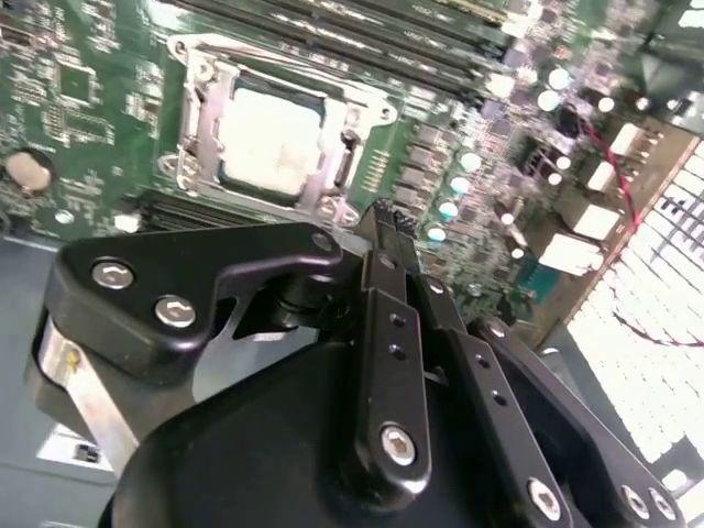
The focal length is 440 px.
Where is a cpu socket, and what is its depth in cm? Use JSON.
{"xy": [277, 127], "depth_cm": 19.7}
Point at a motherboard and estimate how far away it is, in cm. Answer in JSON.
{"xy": [155, 114], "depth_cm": 20.3}
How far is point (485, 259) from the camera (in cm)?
23.9
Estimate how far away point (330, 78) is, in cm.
19.1
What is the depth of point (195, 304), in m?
0.07
